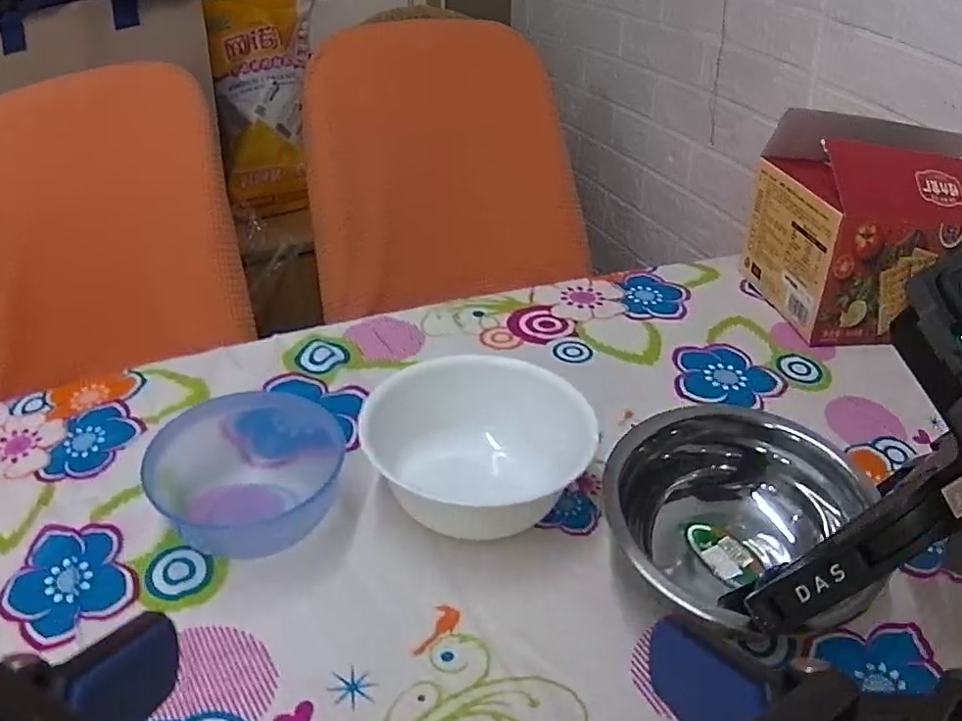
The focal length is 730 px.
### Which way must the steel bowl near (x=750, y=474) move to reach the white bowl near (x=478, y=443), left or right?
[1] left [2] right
[1] left

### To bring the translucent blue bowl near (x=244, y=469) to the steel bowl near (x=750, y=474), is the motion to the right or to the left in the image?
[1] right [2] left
[1] right

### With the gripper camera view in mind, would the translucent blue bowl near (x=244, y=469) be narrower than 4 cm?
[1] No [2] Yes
[1] No

